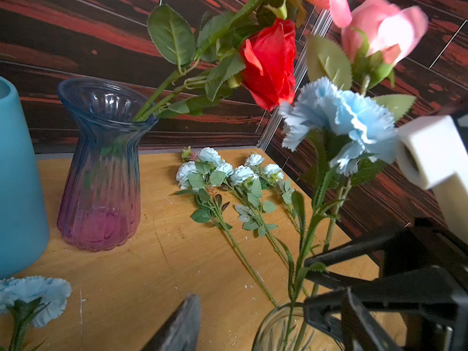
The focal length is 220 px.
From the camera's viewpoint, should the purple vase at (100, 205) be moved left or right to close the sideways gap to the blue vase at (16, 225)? left
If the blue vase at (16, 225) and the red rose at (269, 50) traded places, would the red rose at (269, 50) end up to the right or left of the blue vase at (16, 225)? left
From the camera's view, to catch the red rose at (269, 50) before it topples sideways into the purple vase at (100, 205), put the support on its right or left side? left
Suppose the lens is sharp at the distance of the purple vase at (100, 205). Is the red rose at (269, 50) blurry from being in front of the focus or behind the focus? in front of the focus
